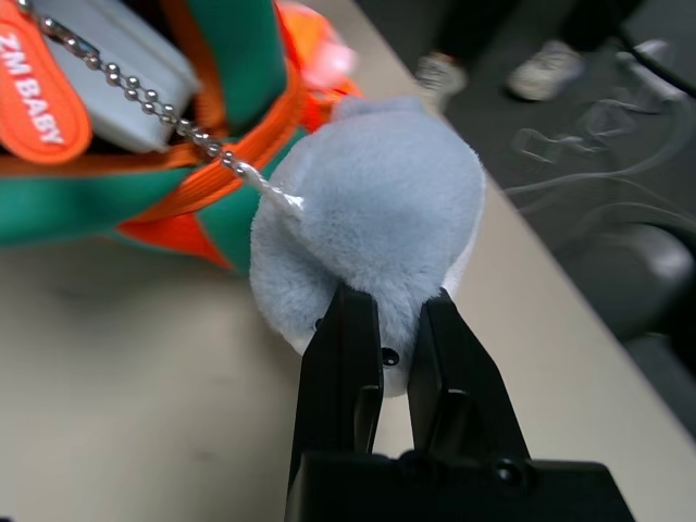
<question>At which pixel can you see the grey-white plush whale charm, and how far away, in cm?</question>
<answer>(x=370, y=208), 11 cm</answer>
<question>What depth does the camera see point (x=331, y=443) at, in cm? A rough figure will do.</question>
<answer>Roughly 7 cm</answer>
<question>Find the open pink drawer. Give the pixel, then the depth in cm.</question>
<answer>I can't answer that: there isn't an open pink drawer in the photo.</answer>
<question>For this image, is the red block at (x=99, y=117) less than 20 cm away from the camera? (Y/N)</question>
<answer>No red block in view, so I can't say.</answer>
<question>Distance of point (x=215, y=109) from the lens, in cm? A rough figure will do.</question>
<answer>Roughly 15 cm</answer>
